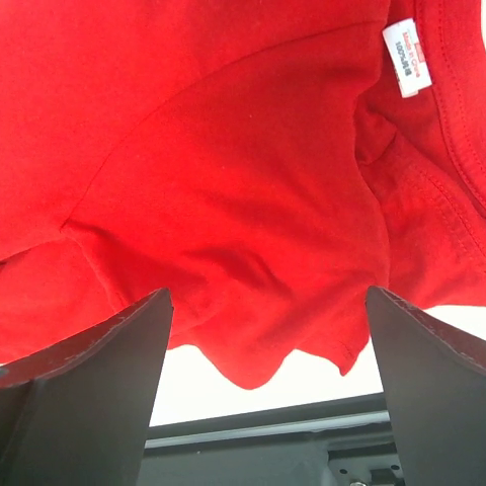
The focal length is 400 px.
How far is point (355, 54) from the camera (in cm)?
15.4
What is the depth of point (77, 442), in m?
0.08
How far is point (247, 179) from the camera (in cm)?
19.8
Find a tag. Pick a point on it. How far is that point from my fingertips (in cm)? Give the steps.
Where the fingertips would meet: at (267, 295), depth: about 14.9 cm
Tag: at (407, 57), depth: about 14.7 cm
Forward = object depth - fingertip depth = 14.7 - 14.9 = -0.2 cm
Right of the fingertips: about 5.2 cm
Down from the fingertips: about -8.9 cm
Total distance = sqrt(forward^2 + right^2 + down^2) = sqrt((-0.2)^2 + 5.2^2 + (-8.9)^2) = 10.3 cm
